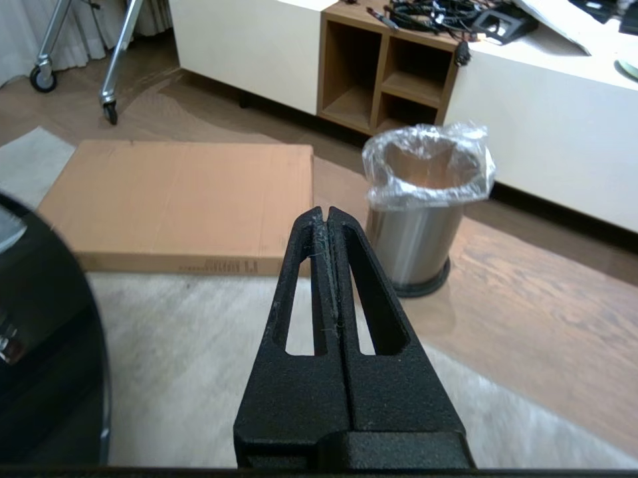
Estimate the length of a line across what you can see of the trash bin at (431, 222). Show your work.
Real size ≈ 37.4 cm
Edges: (427, 125), (434, 290)
Size in the image = √((434 − 427)² + (290 − 125)²) = 165 px
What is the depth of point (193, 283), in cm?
103.6
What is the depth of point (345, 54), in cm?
128.4
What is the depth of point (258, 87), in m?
1.434
